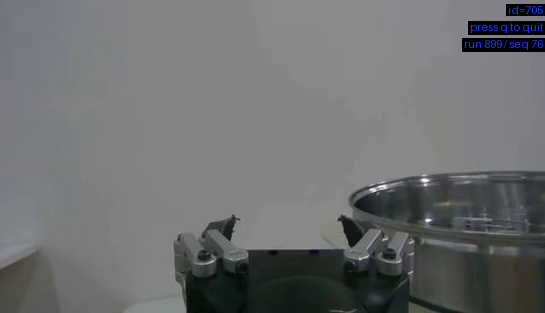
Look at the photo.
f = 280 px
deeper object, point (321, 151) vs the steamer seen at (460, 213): point (321, 151)
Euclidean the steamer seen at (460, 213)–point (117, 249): 65.8 cm
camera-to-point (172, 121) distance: 58.3 cm
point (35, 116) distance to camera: 55.8 cm
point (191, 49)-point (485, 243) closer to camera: point (485, 243)
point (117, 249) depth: 60.5 cm
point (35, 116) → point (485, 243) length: 74.4 cm
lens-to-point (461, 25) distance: 60.6 cm
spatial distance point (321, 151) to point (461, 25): 41.2 cm
